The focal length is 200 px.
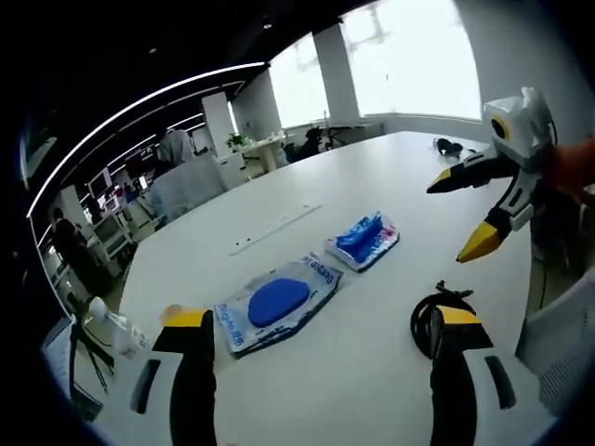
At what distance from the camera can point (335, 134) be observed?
2.724 meters

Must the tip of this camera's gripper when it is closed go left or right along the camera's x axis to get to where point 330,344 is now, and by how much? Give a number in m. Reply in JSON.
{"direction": "right", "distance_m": 0.021}

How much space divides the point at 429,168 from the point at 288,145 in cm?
222.8

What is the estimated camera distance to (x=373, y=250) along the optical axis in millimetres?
363

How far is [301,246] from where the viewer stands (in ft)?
1.417

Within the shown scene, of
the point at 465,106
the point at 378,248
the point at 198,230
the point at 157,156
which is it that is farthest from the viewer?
the point at 157,156

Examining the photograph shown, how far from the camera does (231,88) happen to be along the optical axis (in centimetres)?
446.6

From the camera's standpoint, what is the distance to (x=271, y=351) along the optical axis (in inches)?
9.24

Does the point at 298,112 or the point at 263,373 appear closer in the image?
the point at 263,373

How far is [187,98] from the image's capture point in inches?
141.98

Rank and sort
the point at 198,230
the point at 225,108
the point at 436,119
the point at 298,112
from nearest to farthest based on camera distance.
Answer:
the point at 198,230 → the point at 436,119 → the point at 298,112 → the point at 225,108

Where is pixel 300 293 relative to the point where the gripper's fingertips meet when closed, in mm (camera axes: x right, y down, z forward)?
(-24, 54, 184)

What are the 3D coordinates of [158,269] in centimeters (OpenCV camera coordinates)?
(-50.2, 13.1, 46.4)

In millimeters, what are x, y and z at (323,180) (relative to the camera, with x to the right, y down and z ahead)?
(24, -189, 762)

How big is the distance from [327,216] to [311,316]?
29.1 centimetres

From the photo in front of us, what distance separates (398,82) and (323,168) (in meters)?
2.063

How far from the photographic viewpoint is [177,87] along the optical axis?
2725 millimetres

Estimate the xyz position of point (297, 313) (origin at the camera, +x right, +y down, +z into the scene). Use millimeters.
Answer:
(-29, 129, 279)

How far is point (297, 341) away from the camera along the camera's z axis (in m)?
0.245

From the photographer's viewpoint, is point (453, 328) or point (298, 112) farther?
point (298, 112)

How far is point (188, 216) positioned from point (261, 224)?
1.671 ft

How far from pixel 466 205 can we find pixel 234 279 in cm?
61.0

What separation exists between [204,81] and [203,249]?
5132 millimetres

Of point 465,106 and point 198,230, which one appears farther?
point 465,106

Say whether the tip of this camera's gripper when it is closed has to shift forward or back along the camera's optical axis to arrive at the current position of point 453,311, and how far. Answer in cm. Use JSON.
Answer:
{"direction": "back", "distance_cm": 4.3}

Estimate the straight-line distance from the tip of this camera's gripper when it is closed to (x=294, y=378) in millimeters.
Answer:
160

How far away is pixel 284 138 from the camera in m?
2.937
